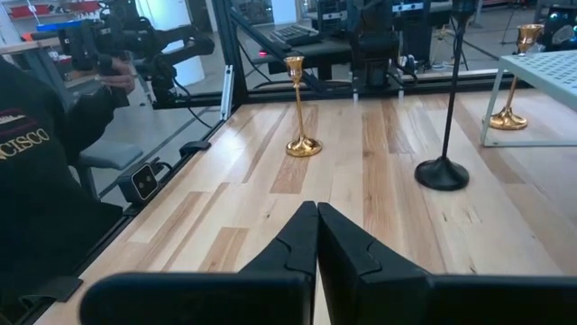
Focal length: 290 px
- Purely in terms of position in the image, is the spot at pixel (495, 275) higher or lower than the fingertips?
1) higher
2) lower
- 2
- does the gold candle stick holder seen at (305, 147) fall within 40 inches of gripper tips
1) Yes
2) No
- 1
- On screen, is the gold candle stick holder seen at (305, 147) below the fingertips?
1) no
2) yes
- 1
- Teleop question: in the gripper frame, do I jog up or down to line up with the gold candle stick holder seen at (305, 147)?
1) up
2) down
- 2
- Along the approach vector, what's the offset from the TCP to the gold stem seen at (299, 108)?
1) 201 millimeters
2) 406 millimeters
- 2
